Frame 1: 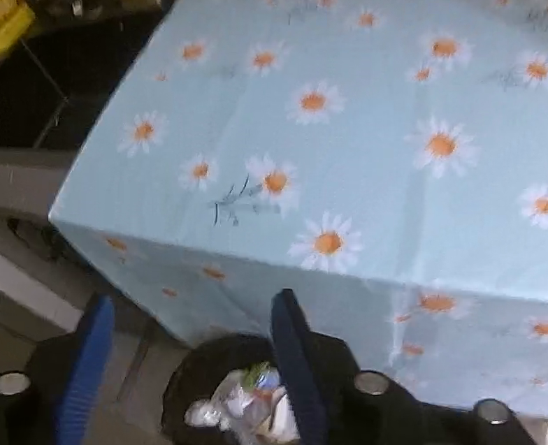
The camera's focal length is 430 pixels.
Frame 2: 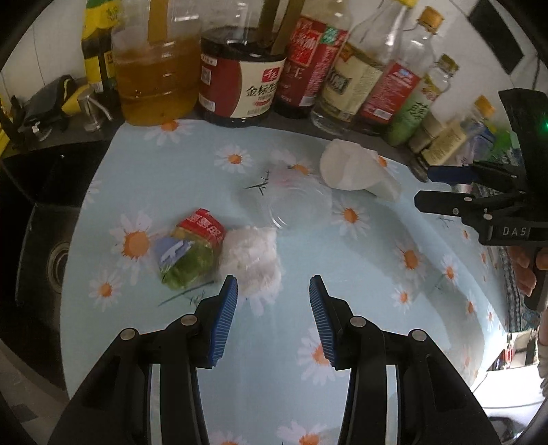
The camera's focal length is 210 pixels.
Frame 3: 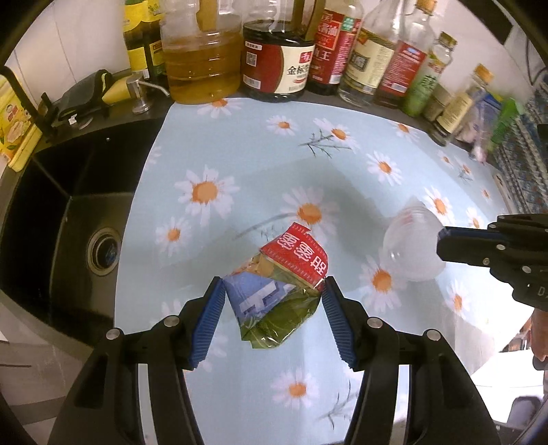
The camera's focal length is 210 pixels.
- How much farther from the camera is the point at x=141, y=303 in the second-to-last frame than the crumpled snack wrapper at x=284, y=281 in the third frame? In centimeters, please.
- 3.5 cm
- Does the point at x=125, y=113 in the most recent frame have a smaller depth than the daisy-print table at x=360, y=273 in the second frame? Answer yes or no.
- no
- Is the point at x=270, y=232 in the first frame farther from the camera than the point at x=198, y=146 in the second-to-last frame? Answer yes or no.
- yes
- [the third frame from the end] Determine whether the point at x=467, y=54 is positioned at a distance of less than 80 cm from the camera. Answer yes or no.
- yes
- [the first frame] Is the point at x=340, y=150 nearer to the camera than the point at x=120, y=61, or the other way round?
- the point at x=340, y=150
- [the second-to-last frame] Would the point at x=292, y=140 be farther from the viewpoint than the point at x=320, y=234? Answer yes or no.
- yes
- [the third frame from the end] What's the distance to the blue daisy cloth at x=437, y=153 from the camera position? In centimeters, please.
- approximately 34.3 cm
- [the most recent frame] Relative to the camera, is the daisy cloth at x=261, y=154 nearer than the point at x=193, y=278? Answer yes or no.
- no
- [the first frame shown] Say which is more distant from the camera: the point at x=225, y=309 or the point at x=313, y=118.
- the point at x=225, y=309
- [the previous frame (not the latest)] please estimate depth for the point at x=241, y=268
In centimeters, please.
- approximately 13.9 cm
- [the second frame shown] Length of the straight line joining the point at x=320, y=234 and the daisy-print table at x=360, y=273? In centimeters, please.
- approximately 5.9 cm
